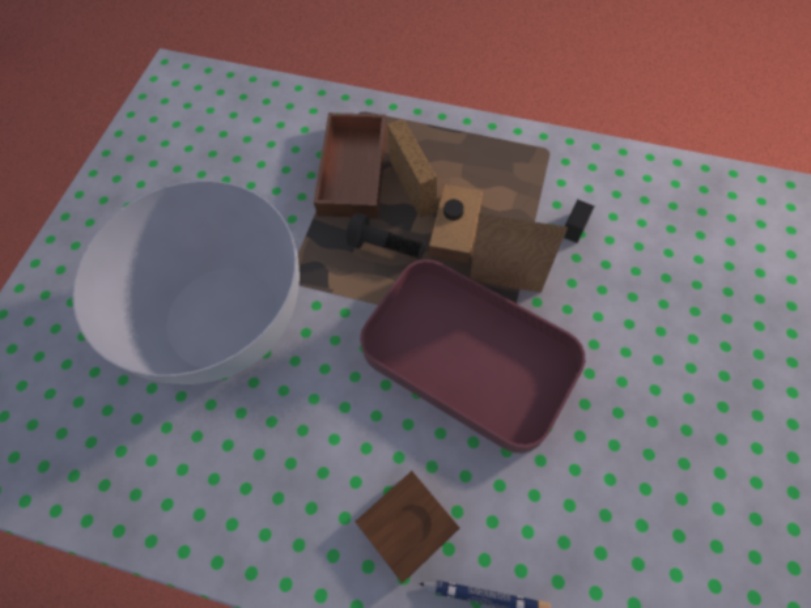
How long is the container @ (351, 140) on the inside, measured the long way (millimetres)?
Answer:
127
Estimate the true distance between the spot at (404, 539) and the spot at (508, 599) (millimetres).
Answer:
100
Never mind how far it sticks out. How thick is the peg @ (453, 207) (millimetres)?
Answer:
23
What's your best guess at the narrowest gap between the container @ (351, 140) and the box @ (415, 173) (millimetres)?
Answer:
8
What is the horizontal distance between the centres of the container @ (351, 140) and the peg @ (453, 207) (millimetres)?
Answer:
142
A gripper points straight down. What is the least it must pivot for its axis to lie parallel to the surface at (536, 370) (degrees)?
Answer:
90
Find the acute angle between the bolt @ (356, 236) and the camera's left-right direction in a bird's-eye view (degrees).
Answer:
21
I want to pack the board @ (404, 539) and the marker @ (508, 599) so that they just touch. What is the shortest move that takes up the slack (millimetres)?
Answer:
9
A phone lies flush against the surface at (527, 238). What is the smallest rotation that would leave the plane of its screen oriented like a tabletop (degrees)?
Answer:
90
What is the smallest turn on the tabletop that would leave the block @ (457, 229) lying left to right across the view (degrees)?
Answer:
77
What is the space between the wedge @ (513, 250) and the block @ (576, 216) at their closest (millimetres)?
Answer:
44
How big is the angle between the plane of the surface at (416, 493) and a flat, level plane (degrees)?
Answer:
0
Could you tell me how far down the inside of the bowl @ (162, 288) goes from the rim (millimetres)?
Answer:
105
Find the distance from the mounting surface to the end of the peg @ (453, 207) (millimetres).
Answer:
10
